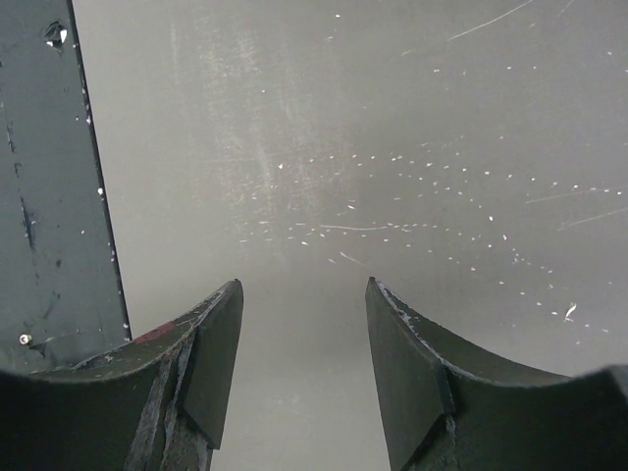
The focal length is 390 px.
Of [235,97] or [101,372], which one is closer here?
[101,372]

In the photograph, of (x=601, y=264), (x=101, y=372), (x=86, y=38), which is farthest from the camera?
(x=86, y=38)

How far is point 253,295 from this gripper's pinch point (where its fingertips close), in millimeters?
135

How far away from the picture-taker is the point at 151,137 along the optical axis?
0.280 metres

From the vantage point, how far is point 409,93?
263 mm

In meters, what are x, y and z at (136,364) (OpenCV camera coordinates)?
(-0.033, 0.024, 0.072)

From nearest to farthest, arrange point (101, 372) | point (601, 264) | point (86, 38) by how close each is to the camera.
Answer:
point (101, 372) → point (601, 264) → point (86, 38)

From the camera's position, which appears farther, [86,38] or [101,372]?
[86,38]

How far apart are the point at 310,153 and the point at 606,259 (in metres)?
0.212

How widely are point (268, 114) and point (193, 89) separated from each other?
5.8cm

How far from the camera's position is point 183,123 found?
278 mm

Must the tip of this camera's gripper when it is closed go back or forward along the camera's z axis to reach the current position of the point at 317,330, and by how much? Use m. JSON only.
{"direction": "forward", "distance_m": 0.124}

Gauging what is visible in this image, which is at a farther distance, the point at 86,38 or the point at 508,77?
the point at 86,38

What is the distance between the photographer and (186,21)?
0.276m

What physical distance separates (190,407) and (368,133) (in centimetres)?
22.3

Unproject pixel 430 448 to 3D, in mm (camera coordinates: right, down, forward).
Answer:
(23, 41, 75)

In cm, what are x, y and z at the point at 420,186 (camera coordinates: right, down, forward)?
(7.3, -3.6, 26.4)

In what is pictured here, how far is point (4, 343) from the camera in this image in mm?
287

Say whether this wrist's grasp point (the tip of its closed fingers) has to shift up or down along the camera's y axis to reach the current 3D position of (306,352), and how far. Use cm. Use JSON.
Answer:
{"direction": "down", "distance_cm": 6.1}

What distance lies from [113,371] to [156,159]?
0.796 feet

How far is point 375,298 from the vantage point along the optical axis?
130 mm

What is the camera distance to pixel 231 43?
10.77 inches

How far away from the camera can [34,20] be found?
0.285 m

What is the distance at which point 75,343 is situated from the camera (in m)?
0.285

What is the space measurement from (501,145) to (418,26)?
0.099m

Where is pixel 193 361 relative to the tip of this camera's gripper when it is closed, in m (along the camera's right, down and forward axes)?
(-0.023, 0.007, -0.064)

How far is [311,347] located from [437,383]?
8.32 inches
